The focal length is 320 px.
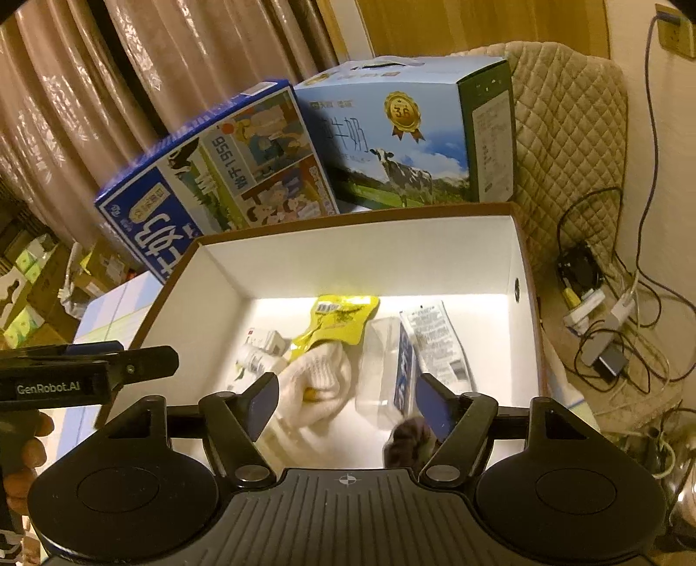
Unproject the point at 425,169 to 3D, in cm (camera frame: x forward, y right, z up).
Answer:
(33.3, 8.6, 14.7)

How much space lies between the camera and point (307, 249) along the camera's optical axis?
327mm

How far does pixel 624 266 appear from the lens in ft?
1.884

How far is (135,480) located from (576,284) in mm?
765

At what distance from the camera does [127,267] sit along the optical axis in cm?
109.5

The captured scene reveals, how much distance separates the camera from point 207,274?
0.371 metres

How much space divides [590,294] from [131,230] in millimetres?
807

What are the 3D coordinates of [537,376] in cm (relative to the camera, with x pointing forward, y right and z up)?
(15.8, 10.6, -4.2)

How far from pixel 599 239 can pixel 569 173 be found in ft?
0.694

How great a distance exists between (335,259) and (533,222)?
1.471 ft

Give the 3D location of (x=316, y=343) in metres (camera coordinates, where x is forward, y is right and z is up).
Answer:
(0.296, -0.029, -0.038)

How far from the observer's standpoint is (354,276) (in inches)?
13.62

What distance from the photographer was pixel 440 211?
254 millimetres

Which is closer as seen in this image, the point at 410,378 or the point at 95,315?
the point at 410,378

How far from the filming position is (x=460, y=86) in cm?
22.6

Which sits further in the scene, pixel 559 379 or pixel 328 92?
pixel 328 92

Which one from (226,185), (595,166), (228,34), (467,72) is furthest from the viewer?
(228,34)

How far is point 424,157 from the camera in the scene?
0.320m

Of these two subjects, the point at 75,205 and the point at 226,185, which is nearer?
the point at 226,185

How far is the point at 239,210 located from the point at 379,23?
13.72 inches

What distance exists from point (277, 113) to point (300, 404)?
0.327 metres

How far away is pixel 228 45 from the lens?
92.1 centimetres

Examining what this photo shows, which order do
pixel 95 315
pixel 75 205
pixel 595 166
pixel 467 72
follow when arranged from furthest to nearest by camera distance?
pixel 75 205 → pixel 95 315 → pixel 595 166 → pixel 467 72
